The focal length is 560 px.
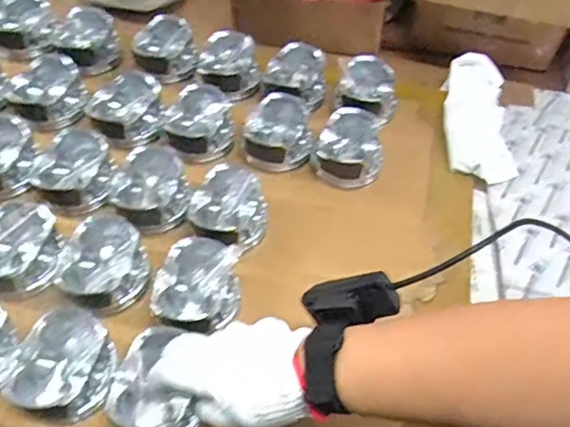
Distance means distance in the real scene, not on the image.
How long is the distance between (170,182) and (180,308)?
0.129 meters

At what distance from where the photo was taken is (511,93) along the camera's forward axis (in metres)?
0.735

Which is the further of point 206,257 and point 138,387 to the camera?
point 206,257

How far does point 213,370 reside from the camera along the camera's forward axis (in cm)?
41.3

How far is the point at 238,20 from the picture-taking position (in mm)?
757

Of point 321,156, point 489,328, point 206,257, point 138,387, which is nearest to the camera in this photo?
point 489,328

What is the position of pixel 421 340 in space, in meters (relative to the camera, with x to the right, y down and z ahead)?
(0.084, 0.077, 0.339)

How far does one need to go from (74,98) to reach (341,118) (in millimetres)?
312

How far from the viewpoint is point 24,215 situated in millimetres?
545

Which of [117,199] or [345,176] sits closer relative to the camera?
[117,199]

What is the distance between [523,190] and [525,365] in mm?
375

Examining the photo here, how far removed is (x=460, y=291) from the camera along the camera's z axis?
0.572 m

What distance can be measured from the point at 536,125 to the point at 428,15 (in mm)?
202

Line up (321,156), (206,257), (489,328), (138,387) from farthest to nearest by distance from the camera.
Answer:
(321,156) → (206,257) → (138,387) → (489,328)

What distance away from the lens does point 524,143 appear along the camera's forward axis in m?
0.672

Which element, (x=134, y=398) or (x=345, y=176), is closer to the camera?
(x=134, y=398)

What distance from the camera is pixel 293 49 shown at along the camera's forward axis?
69.0 cm

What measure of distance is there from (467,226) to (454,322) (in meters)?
0.291

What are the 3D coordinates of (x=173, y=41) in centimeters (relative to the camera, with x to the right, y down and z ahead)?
(-14.0, -21.7, 72.1)

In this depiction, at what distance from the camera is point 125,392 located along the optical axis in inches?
17.41

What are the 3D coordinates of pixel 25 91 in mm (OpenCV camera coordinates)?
(-291, -137, 652)

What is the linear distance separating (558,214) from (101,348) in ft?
1.604

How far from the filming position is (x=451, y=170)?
635mm
